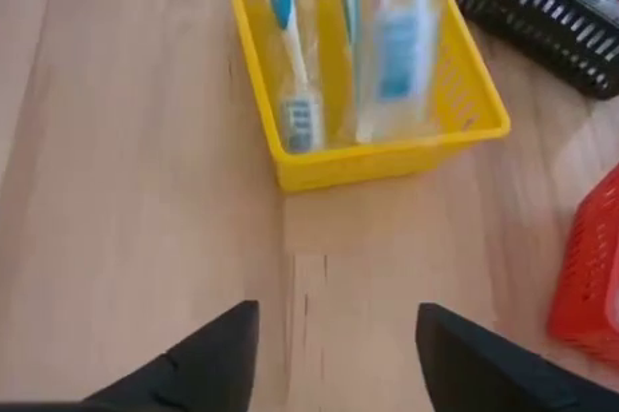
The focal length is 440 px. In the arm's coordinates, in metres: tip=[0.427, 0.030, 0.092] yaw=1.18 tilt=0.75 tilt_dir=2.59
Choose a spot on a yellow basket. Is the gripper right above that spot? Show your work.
Yellow basket: at (471, 114)
Going straight down, the gripper lands at: (295, 363)
Gap right in the image ≈ 0.082 m
Gap up in the image ≈ 0.118 m
Image right, in the arm's axes = (cos(yaw), sin(yaw)) = (cos(1.18), sin(1.18)) = (0.381, 0.925)
Image up, in the arm's axes = (-sin(yaw), cos(yaw)) = (-0.925, 0.381)
Move = gap right × image right + gap up × image up = 0.082 × (0.381, 0.925) + 0.118 × (-0.925, 0.381) = (-0.078, 0.121) m
Target = tip + move = (0.427, 0.030) + (-0.078, 0.121) = (0.349, 0.151) m
Length of the move = √((-0.078)² + 0.121²) = 0.144 m
Lined up (within 0.02 m)? 0.144 ≥ 0.02, so no
